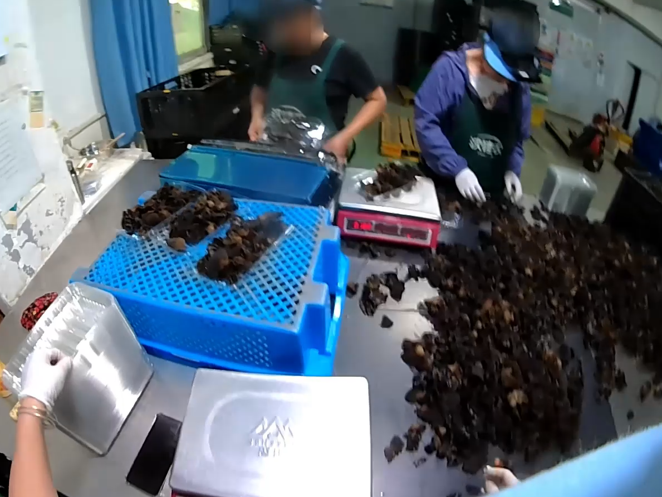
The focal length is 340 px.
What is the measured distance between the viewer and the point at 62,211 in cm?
88.8

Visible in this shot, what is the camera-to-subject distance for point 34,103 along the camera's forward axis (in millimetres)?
682

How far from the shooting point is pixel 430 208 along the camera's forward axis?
964 mm

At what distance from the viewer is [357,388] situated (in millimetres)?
526

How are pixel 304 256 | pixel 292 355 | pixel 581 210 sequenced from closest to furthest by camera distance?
1. pixel 292 355
2. pixel 304 256
3. pixel 581 210

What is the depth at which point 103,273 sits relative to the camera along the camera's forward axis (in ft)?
1.964

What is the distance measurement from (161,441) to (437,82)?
4.190 ft

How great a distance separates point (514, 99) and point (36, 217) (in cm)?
168.1

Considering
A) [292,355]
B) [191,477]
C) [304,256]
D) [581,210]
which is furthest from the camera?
[581,210]

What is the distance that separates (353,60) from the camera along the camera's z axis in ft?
3.696

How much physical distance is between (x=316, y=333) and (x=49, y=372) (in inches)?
17.94

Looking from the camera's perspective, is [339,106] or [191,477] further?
[339,106]

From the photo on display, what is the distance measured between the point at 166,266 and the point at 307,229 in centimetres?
30.5

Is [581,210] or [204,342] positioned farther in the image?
[581,210]

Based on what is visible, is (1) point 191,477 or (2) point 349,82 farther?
(2) point 349,82

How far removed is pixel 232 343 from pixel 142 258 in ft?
0.885

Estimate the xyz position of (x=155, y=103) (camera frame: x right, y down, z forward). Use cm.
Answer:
(-82.6, -71.7, 139.1)

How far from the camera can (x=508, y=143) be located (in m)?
1.163

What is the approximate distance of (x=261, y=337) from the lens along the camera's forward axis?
0.573 m

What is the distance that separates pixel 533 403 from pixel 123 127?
6.806 feet

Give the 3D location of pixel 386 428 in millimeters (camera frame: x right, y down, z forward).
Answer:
(113, 333, 571)

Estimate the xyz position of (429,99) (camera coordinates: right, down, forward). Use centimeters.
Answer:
(36.3, -52.1, 110.0)

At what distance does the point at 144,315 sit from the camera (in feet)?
1.933
